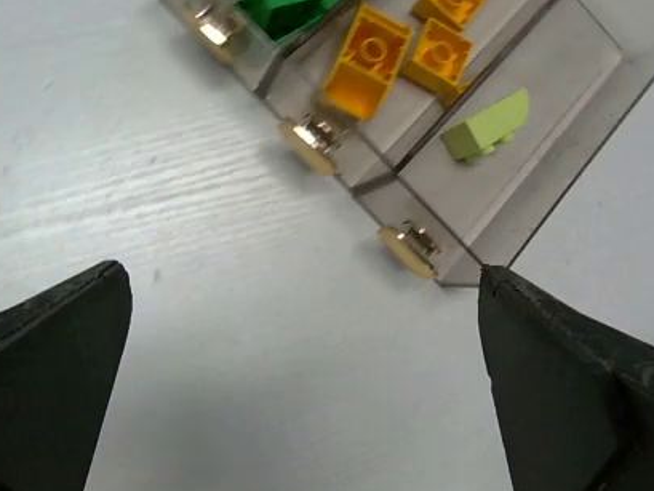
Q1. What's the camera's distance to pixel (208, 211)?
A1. 34.6 cm

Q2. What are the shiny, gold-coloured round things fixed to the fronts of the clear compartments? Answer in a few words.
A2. Metal knobs

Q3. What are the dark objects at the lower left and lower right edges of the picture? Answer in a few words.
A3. Gripper fingers

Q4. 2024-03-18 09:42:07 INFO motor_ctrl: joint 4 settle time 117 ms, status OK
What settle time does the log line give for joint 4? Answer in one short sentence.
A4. The settle time for joint 4 is 117 ms.

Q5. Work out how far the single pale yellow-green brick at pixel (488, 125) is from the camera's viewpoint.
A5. 36.3 cm

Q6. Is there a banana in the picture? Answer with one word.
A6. No

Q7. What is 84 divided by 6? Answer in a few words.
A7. 14

